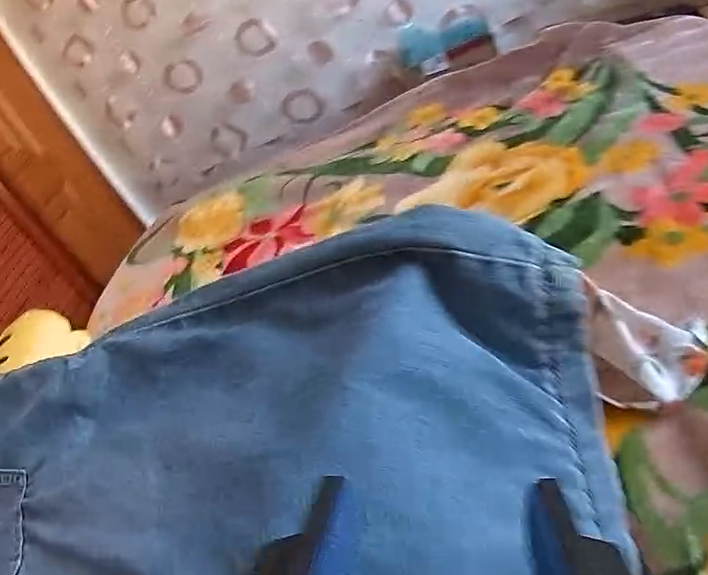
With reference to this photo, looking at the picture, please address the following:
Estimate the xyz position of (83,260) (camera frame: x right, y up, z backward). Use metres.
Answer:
(-0.710, 0.086, -1.376)

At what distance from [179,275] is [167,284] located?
0.095ft

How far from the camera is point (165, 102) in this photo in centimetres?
198.9

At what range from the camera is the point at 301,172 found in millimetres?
1153

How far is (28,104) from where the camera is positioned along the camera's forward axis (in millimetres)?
1895

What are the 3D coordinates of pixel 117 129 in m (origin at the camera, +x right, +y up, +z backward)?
(-0.948, 0.637, -2.077)

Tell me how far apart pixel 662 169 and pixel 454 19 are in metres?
1.325

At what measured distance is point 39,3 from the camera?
174.8 cm

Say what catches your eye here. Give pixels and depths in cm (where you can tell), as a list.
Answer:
- folded jeans (298, 424)
- small crumpled cloth (657, 359): 39.0 cm

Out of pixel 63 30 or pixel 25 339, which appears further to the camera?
pixel 63 30

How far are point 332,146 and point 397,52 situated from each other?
80.4cm

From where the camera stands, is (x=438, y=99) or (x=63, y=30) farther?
(x=63, y=30)

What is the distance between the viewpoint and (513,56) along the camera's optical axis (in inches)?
41.16

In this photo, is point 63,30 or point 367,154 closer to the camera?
point 367,154

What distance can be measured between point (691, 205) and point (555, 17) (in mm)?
1355

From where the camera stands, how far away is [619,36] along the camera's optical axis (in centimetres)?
95.7

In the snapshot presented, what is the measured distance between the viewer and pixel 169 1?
174.6 cm

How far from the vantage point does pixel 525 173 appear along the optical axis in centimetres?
72.4
